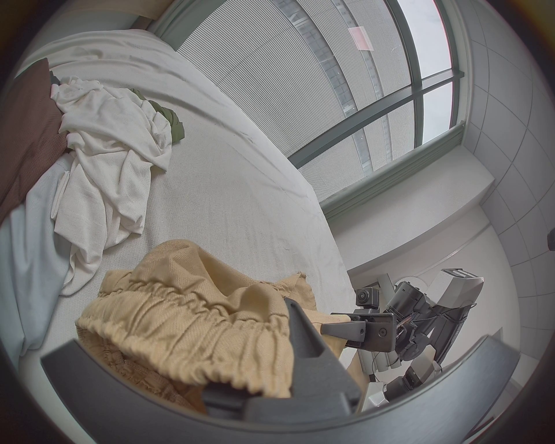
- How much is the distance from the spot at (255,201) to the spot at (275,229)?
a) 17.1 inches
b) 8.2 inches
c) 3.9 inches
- c
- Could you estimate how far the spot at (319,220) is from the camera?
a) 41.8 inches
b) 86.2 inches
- a
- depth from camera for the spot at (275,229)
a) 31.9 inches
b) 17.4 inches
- b
